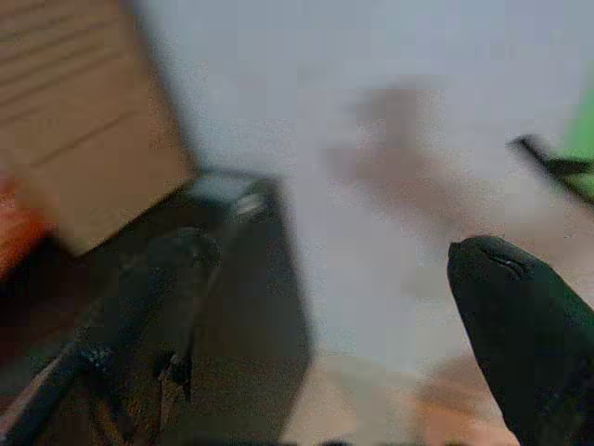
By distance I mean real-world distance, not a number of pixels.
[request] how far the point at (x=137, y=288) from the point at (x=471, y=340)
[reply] 7.4 cm.
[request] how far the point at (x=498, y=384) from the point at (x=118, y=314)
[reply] 7.6 cm.
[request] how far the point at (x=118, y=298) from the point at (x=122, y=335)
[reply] 0.8 cm.
